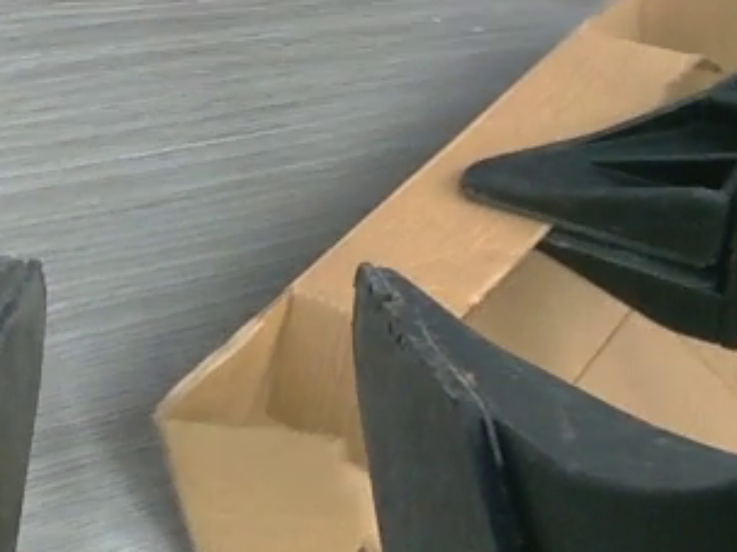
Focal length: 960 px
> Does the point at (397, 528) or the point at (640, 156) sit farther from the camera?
The point at (640, 156)
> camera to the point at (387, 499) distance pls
Around 4.8 inches
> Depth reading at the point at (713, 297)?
Around 10.9 inches
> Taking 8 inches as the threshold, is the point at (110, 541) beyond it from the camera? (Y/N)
Y
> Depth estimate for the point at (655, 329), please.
Around 16.7 inches
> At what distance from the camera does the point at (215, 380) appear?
Around 10.5 inches
